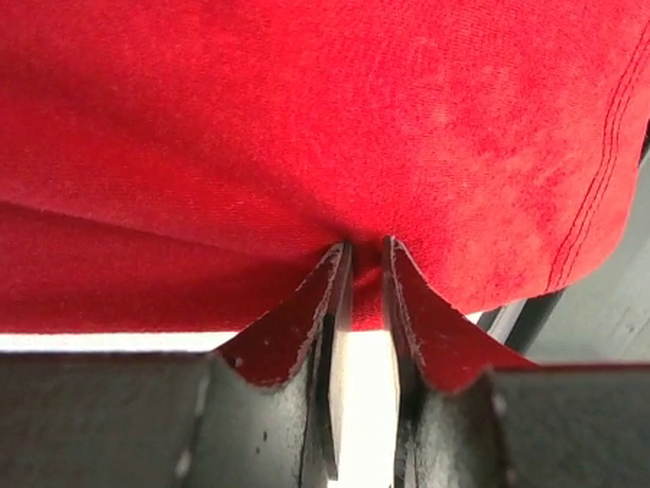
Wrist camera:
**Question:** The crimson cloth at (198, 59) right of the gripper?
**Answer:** no

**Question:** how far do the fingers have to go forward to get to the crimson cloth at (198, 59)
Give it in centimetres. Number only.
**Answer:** 0.6

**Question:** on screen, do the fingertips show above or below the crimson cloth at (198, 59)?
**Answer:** below

